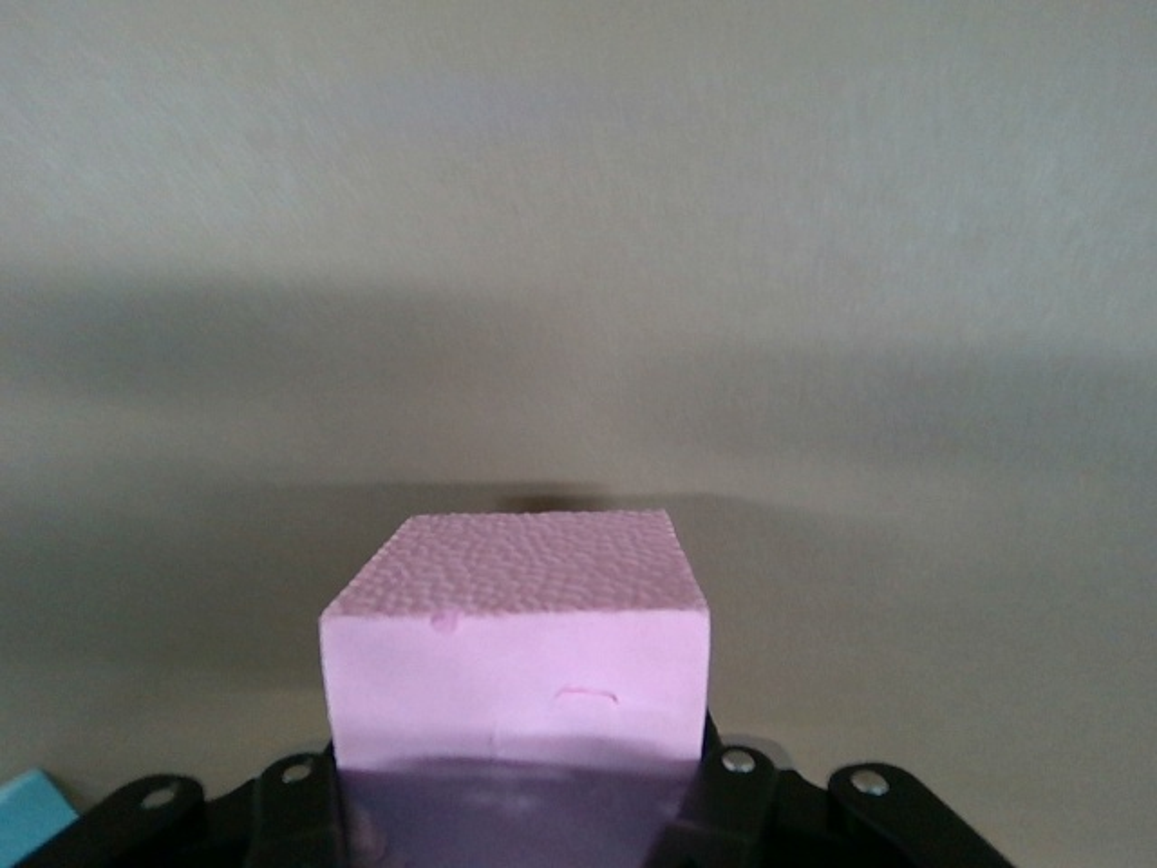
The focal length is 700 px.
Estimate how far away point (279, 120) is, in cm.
18.0
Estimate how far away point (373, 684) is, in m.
0.11
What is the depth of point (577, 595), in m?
0.12
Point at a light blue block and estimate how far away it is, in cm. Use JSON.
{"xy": [33, 809], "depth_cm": 22.3}
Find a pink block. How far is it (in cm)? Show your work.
Location: (545, 637)
Edge pixels: (322, 643), (707, 640)
Size in the image = √((707 - 322)² + (643 - 640)²) = 385 px
Physical size ≈ 6.1 cm
Depth = focal length · physical size / size in the image = 700 · 6.1 / 385 = 11.1 cm
